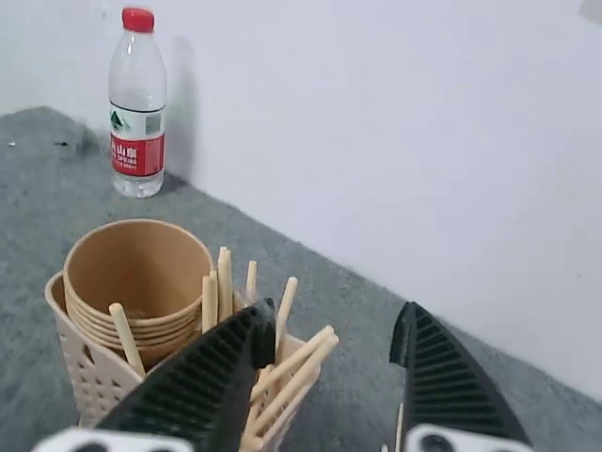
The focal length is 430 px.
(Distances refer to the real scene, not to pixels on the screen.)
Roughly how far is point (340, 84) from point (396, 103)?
0.063m

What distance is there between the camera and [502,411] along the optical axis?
8.7 cm

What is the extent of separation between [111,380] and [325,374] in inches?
8.39

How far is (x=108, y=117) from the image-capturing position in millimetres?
626

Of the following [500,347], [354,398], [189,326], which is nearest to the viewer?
[189,326]

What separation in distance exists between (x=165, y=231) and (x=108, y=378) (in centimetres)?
9.3

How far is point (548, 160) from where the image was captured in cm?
38.6

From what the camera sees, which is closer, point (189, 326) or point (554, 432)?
point (189, 326)

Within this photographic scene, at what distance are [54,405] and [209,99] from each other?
1.203 ft

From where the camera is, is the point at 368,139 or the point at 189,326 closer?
the point at 189,326

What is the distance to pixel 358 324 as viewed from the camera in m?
0.458

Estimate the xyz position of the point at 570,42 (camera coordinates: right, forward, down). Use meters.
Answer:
(0.220, 0.343, -0.144)

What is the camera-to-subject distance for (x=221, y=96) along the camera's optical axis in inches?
20.60

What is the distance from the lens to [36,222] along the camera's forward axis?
0.483 m

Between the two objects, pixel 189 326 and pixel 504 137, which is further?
pixel 504 137

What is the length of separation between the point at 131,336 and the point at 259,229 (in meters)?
0.334

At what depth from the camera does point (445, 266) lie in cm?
48.2

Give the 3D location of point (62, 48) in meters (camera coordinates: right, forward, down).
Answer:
(-0.336, 0.616, -0.250)

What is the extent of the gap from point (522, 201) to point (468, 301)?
13.6 centimetres

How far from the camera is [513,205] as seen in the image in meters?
0.419

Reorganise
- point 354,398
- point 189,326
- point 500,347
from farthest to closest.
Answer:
point 500,347 → point 354,398 → point 189,326

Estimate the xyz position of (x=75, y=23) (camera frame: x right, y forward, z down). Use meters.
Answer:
(-0.300, 0.582, -0.271)

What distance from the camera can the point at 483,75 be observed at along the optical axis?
0.382 m
